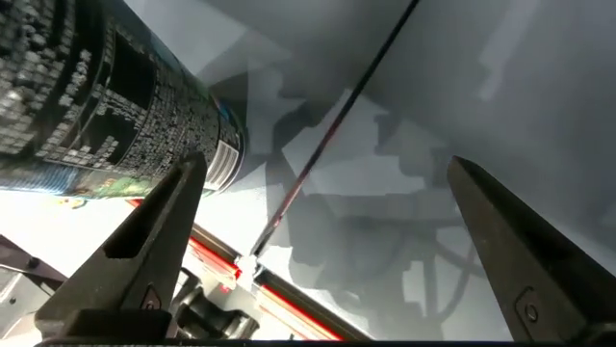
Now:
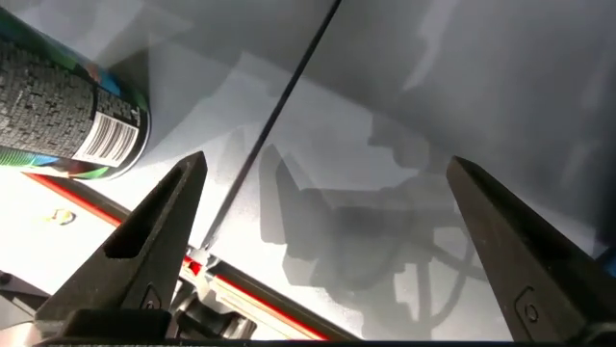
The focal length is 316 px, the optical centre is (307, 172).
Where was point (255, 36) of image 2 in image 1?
[321, 49]
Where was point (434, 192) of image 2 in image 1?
hidden
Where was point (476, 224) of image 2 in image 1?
on the gripper
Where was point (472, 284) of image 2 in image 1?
hidden
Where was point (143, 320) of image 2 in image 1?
on the gripper
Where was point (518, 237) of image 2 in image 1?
on the gripper
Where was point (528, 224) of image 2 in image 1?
on the gripper
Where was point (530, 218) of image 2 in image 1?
on the gripper
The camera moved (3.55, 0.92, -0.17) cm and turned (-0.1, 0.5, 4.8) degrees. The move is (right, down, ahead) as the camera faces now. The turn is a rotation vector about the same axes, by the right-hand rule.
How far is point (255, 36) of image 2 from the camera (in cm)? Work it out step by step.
In image 1: (321, 49)
Lens distortion: small
Without the rotation = (321, 49) rotated by (0.1, -0.5, -4.8) degrees = (308, 48)
Disparity in x = 308 - 255 = 53 px
Pixels from centre = 308 - 307 = 1 px
Depth = (focal length · move right - pixels from centre · move ahead) / disparity = (316 · 3.55 - 1 · (-0.17)) / 53 = (1121.8 - (-0.17)) / 53 = 1121.97 / 53 = 21.2 cm
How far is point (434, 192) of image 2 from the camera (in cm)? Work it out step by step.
In image 1: hidden, so can't triangulate
Estimated depth ≈ 18.8 cm
